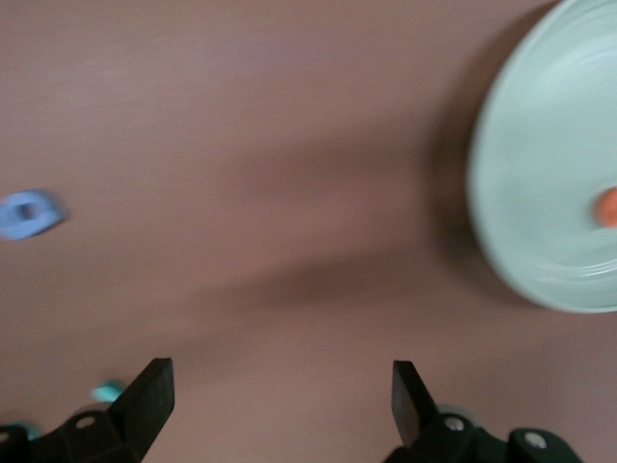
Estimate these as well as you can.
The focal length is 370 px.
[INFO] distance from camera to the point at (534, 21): 21.0 centimeters.
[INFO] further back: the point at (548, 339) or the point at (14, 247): The point at (548, 339).
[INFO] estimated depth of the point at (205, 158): 21.9 centimeters.
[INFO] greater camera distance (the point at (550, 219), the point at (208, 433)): The point at (208, 433).
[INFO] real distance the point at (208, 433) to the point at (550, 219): 28.3 centimeters.
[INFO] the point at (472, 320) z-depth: 26.5 centimeters.
